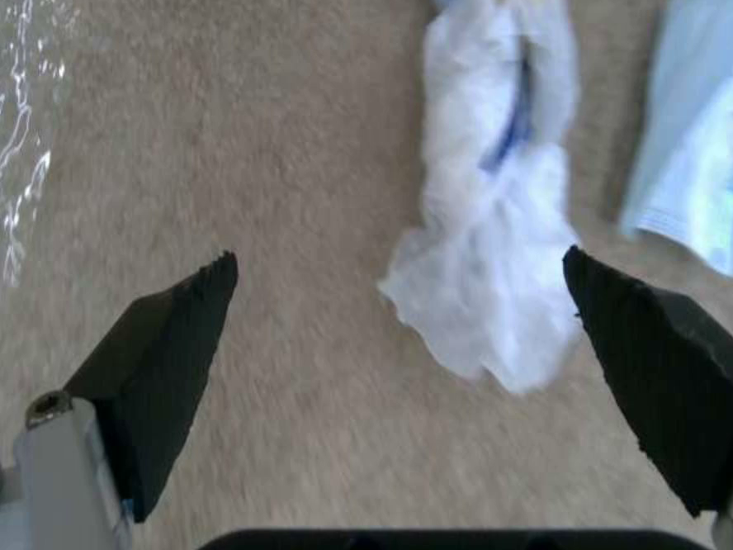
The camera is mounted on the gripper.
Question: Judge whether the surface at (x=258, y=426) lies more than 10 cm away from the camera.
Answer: yep

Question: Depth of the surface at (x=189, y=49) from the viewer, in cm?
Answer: around 16.4 cm

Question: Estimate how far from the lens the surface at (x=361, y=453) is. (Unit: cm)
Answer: around 18.5 cm

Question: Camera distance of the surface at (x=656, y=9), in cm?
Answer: around 20.1 cm

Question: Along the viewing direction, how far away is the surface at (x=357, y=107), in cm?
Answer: around 17.7 cm

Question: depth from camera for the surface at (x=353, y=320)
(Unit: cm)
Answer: around 18.2 cm

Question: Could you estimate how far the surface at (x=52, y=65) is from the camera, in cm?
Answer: around 15.5 cm

